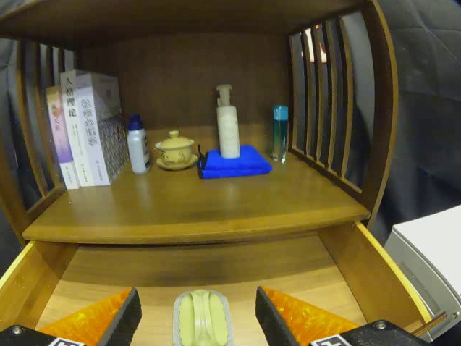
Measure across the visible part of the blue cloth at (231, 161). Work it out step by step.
Real size ≈ 12.6 cm
Edge pixels: (204, 164), (264, 158)
Size in pixels = √((264 − 204)² + (164 − 158)²) = 60 px
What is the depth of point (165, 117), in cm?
56.6
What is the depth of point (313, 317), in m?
0.095
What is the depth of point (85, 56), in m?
0.469
